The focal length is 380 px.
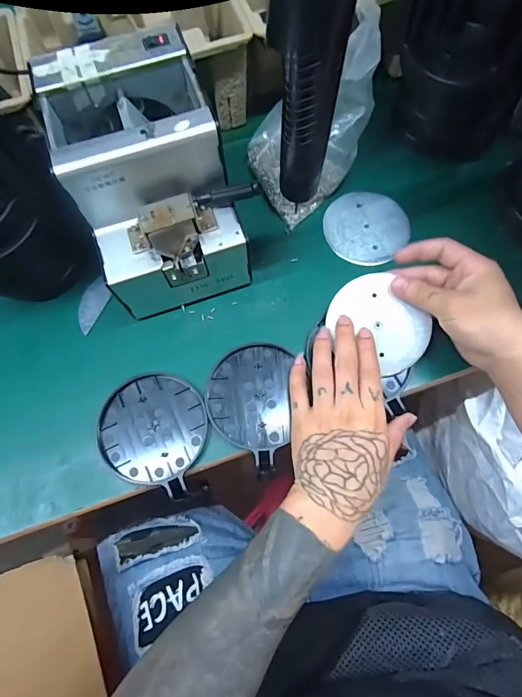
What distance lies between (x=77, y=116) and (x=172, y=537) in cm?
47.2

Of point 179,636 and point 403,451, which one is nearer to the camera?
point 179,636

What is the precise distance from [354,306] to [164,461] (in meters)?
0.226

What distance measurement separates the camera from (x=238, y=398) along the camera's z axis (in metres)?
0.365

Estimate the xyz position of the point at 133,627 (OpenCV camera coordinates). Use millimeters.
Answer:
(-145, 319, 439)

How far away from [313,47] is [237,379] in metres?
0.257

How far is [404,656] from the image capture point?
331 mm

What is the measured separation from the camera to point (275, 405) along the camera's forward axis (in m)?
0.360

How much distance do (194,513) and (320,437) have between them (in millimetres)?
313

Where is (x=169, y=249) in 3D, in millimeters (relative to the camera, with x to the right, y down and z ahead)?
(-77, -83, 323)

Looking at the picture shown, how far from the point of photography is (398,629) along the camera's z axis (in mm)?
345

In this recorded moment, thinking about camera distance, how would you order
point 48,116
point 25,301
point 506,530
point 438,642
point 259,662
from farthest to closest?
point 506,530, point 25,301, point 438,642, point 48,116, point 259,662

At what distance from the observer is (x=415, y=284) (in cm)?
33.9

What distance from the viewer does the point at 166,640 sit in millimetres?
272

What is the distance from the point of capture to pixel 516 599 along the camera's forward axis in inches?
22.58

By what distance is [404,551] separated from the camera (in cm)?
44.1

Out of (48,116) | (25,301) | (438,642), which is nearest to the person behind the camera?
(48,116)

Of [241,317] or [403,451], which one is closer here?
[241,317]

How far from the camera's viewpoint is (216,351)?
37.7cm

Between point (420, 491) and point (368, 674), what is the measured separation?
21.3 cm

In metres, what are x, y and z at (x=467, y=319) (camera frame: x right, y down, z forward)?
(0.167, -0.024, 0.311)

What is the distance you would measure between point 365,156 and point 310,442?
356 millimetres
